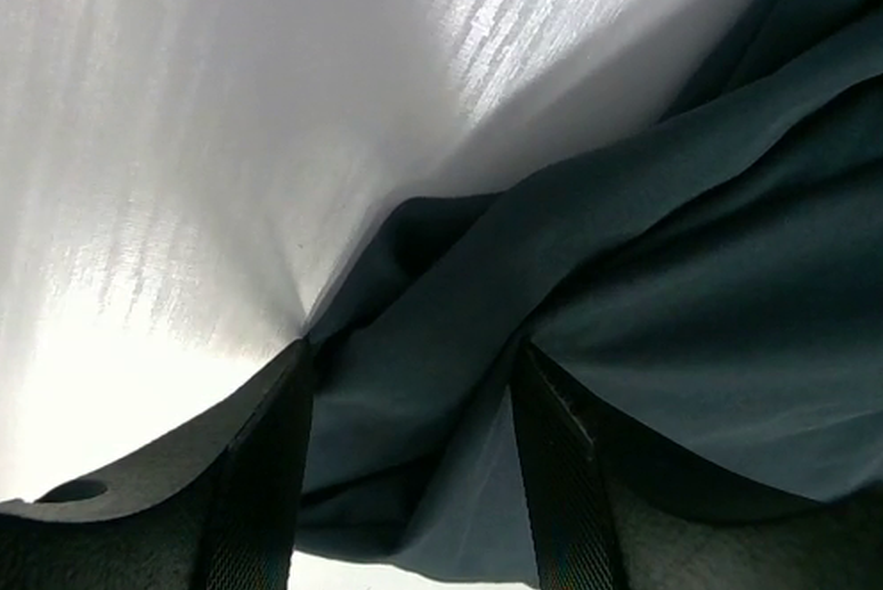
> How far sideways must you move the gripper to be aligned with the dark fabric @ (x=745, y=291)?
right 75 mm
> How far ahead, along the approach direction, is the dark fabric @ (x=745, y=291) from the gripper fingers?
15 mm
